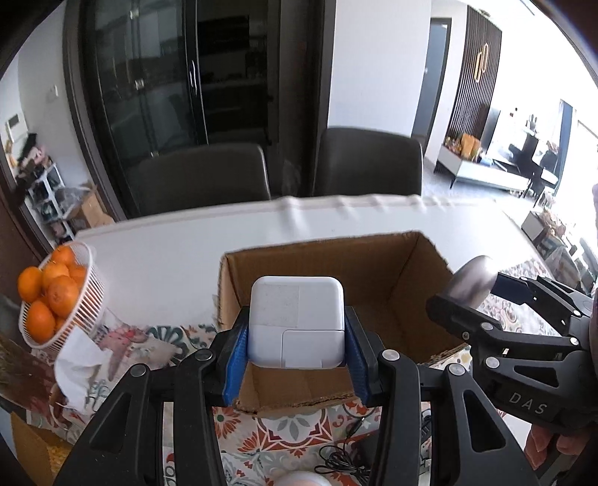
To fit around the white power adapter, the fingers should spread 4.2 centimetres.
Looking through the camera, the cardboard box seen at <389, 276> is about 30.4 centimetres away.
Along the camera's viewing axis, the white power adapter is 9.9 centimetres out.
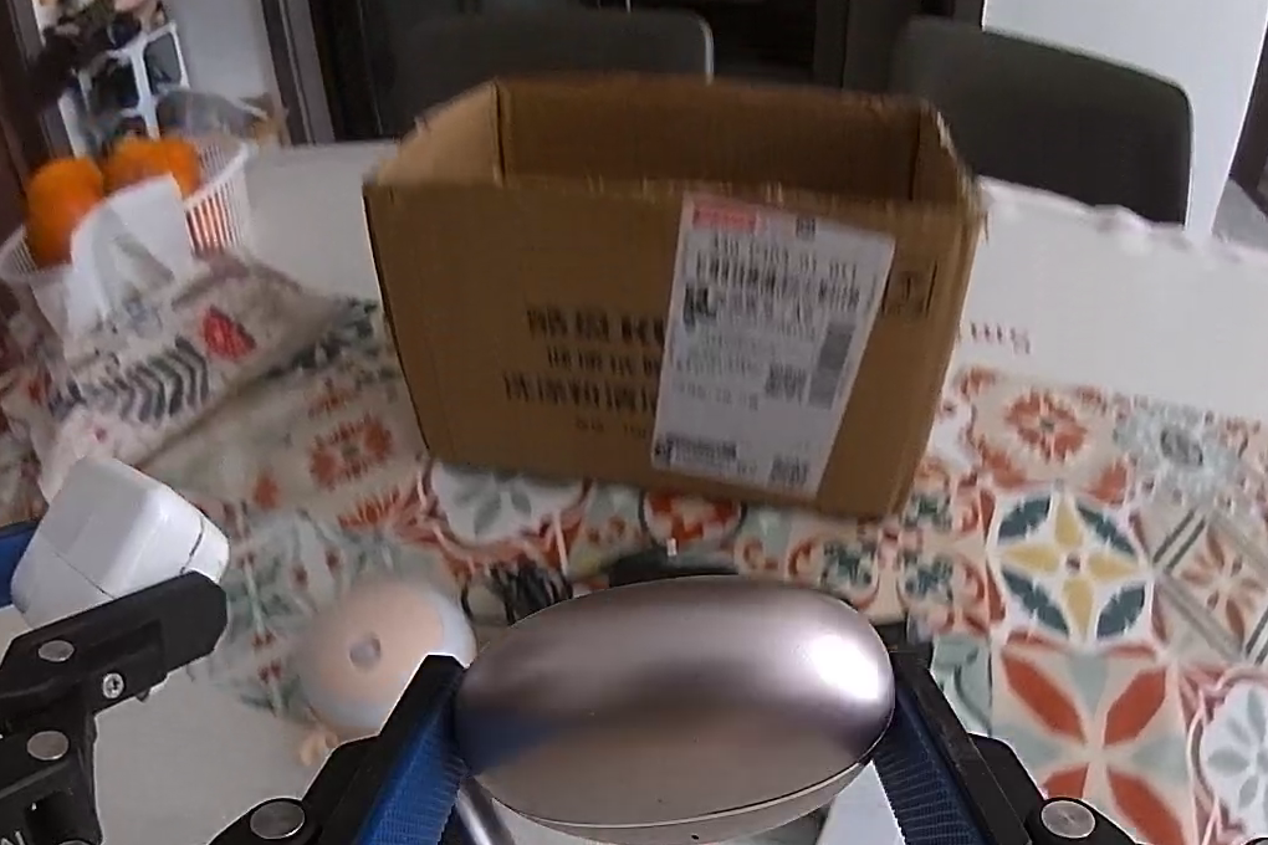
To fit around the white shipping label, the fingers should spread 7.6 centimetres.
Looking through the camera, the patterned bench cloth seen at <1228, 633> is about 29.2 centimetres away.
Along the camera's viewing axis, the white shipping label is 28.1 centimetres out.
